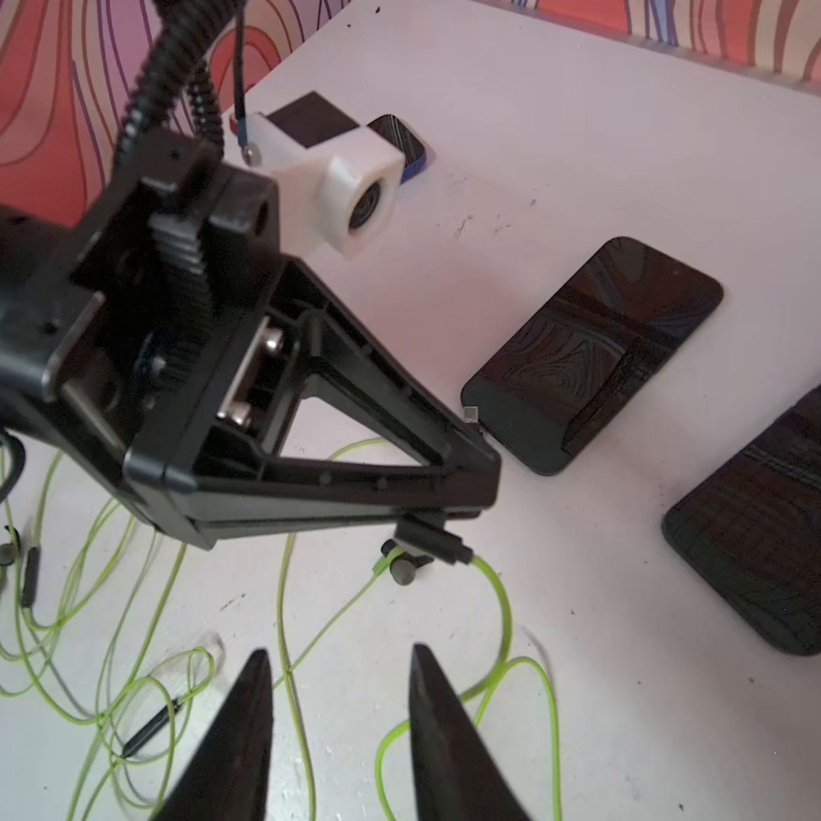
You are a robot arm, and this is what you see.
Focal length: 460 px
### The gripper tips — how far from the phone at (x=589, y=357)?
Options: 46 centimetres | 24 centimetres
24 centimetres

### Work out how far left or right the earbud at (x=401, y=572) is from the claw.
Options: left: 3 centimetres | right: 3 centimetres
right: 3 centimetres

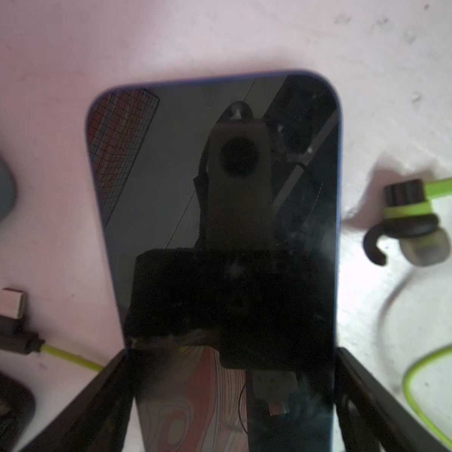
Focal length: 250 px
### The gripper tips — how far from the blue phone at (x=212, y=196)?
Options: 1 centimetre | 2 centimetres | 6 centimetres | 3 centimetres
6 centimetres

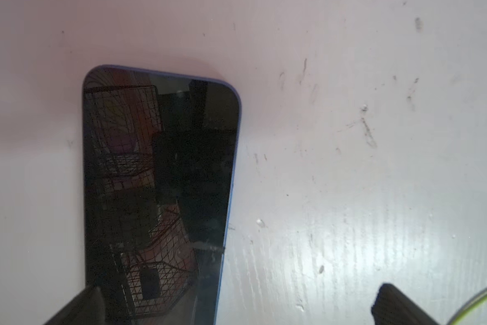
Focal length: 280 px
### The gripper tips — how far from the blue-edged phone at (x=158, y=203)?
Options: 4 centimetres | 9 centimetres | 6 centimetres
6 centimetres

